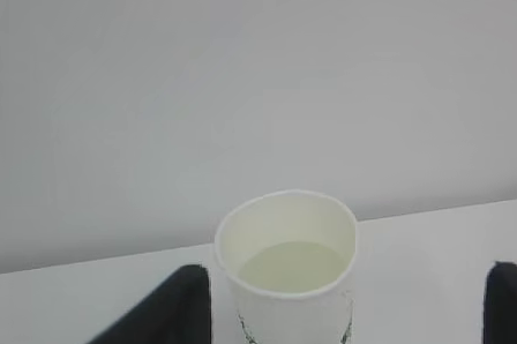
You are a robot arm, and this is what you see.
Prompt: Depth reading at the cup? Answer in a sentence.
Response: The range from the camera to the cup is 0.293m.

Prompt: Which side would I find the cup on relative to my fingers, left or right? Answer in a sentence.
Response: In this image, the cup sits on the gripper's left.

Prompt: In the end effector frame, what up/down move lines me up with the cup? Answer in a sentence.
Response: The up/down offset of the cup from the tool axis, in the tool frame, is 0.114m down.

